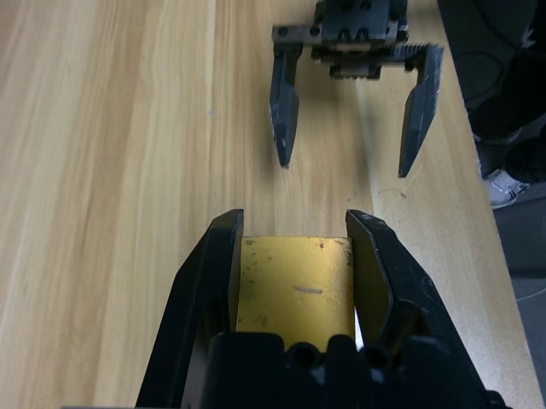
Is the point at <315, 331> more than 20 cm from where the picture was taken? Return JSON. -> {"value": false}
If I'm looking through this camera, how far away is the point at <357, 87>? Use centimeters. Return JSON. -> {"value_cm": 31.6}
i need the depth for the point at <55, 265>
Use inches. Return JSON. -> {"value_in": 11.5}
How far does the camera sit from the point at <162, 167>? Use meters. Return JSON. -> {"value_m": 0.312}
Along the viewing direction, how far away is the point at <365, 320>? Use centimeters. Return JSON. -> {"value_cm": 9.6}
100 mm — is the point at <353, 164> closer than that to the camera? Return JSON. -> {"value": false}
